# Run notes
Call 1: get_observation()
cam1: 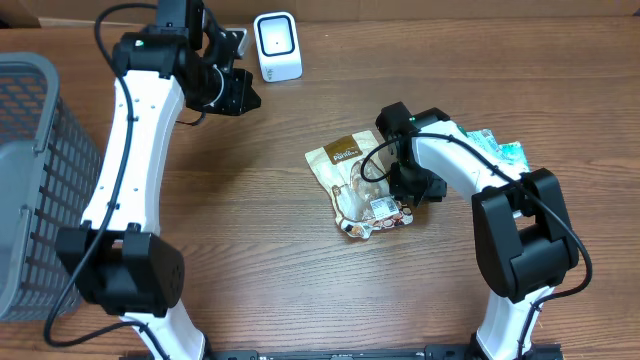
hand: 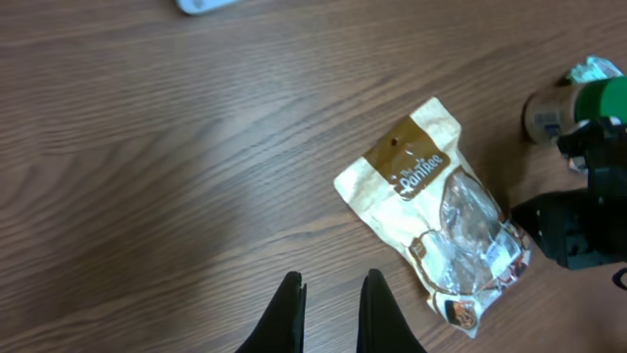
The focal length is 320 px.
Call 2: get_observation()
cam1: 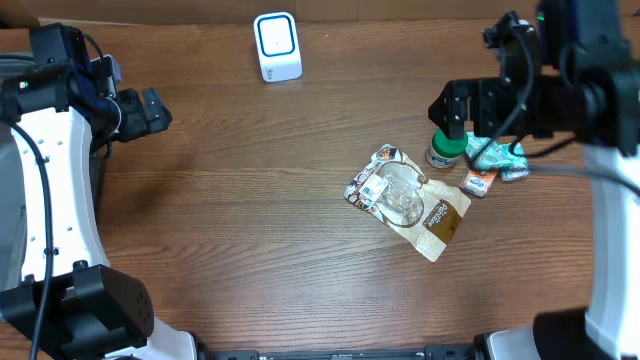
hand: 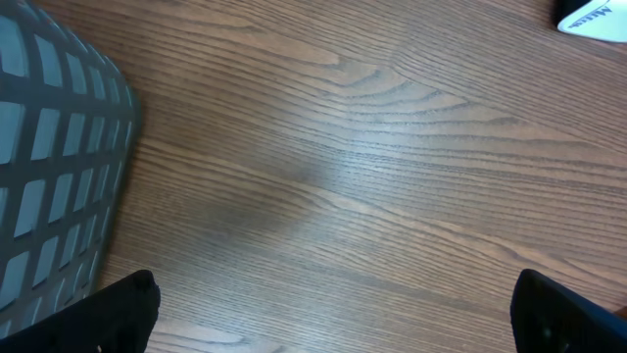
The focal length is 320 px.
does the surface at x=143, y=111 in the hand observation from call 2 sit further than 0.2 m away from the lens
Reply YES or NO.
YES
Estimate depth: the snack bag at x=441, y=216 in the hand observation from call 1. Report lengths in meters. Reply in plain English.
0.344 m.
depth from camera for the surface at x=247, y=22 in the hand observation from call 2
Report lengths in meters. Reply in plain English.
Somewhere near 0.282 m.
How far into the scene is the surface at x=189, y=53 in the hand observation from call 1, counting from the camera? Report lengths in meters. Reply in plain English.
That's 0.278 m.
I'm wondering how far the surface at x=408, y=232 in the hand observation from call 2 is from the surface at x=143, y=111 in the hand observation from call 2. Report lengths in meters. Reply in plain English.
Close to 0.272 m.
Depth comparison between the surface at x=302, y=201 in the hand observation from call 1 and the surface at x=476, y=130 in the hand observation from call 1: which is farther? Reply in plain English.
Farther: the surface at x=476, y=130 in the hand observation from call 1
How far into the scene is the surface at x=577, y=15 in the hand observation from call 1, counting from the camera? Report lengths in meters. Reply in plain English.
Estimated at 0.413 m.
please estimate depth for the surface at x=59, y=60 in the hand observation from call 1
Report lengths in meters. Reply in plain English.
Depth: 0.250 m.
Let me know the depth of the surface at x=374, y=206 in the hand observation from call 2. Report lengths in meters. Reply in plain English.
Approximately 0.309 m.
